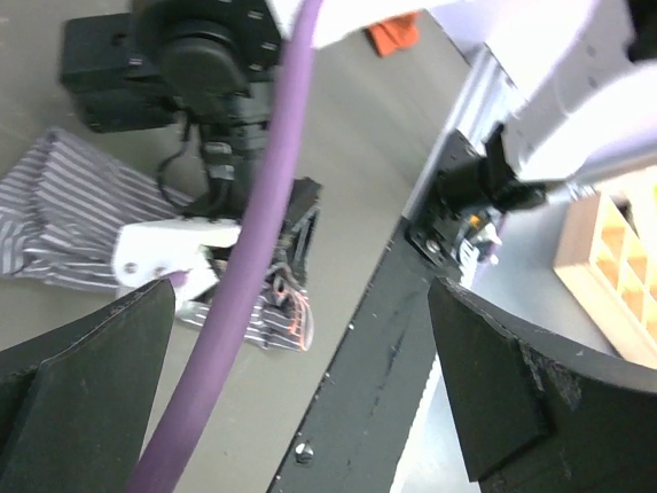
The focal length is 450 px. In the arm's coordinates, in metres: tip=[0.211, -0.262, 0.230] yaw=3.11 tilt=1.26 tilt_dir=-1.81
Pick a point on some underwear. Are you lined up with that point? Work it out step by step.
Underwear: pixel (32, 226)
Where the gripper would land if lowered straight down: (137, 339)
Offset right in the image ≈ -0.079 m
Offset up in the image ≈ 0.070 m
Image right, in the arm's axes = (cos(yaw), sin(yaw)) = (cos(3.11), sin(3.11)) = (-1.000, 0.032)
Image up, in the arm's axes = (-sin(yaw), cos(yaw)) = (-0.032, -1.000)
Move = offset right × image right + offset up × image up = -0.079 × (-1.000, 0.032) + 0.070 × (-0.032, -1.000) = (0.077, -0.073) m
Goal = tip + move = (0.211, -0.262) + (0.077, -0.073) = (0.288, -0.335) m
Length of the move = √(0.077² + (-0.073)²) = 0.106 m
Lined up (within 0.02 m)? 0.106 ≥ 0.02, so no
